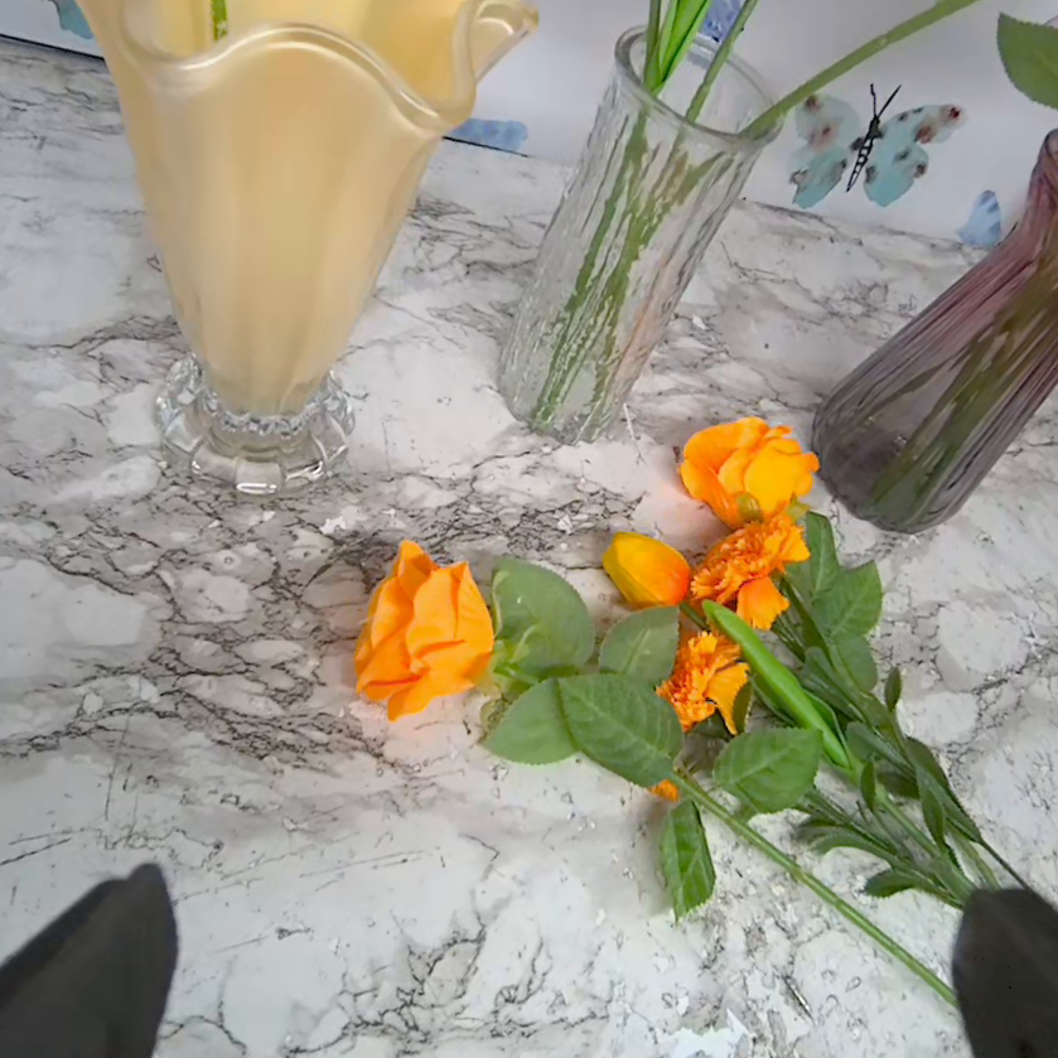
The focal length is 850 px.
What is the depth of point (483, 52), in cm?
26.8
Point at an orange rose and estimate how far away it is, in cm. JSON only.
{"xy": [428, 621], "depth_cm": 33.8}
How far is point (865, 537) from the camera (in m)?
0.509
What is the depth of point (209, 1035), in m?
0.280
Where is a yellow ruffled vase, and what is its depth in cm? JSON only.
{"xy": [285, 121], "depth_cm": 23.8}
